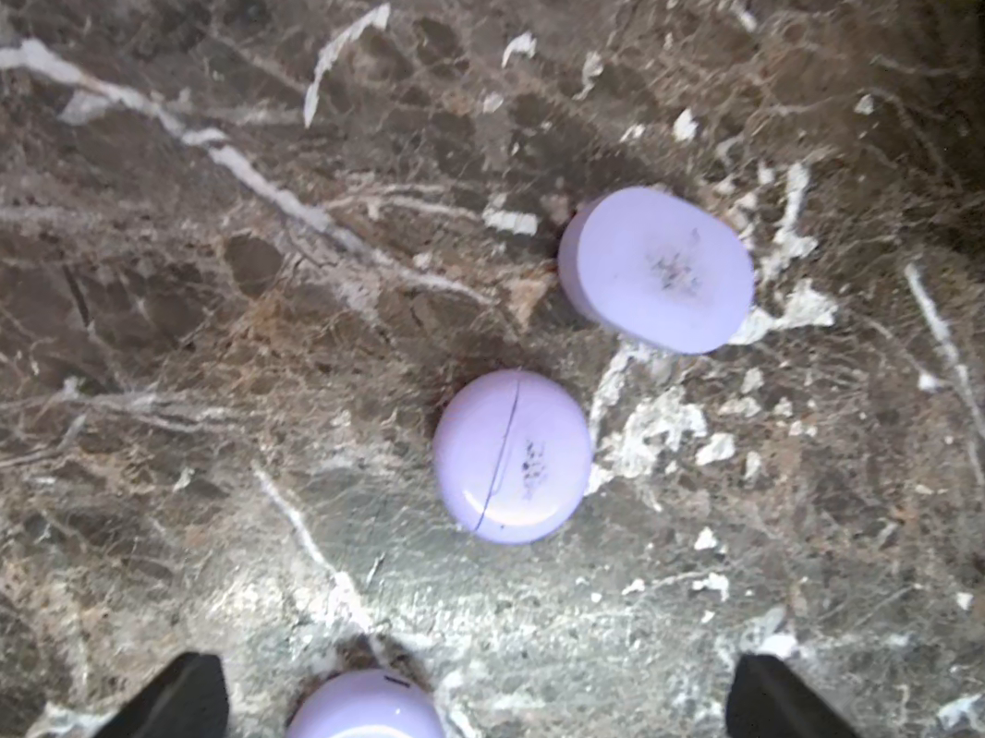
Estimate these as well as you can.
Query: What's the straight distance from the cases near (512, 456) over to the table near (90, 358)? Tell me briefly.
Result: That's roughly 12.4 centimetres.
Query: Measure the width of the cases near (512, 456) from the image. Tell me briefly.
Result: Something like 4.9 centimetres.
